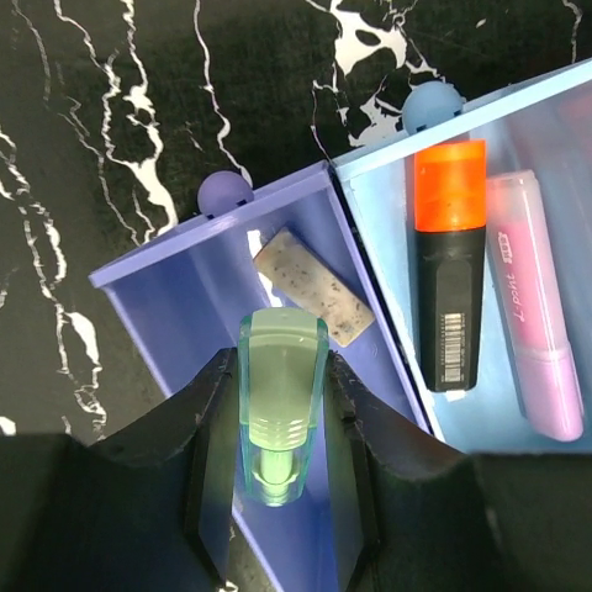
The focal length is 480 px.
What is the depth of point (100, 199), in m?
0.207
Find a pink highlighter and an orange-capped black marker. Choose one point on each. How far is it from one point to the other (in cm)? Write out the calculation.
Pink highlighter: at (526, 278), depth ≈ 18.8 cm
Orange-capped black marker: at (449, 169), depth ≈ 17.9 cm
Difference across the image ≈ 5.2 cm
Depth difference = 18.8 - 17.9 = 0.9 cm
Distance = √(difference across the image² + depth difference²) = √(5.2² + 0.9²) = 5.3 cm
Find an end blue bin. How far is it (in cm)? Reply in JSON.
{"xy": [183, 290], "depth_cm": 19.0}
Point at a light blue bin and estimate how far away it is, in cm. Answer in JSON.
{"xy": [553, 123], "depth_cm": 15.3}
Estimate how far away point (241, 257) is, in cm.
20.7
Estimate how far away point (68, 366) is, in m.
0.232
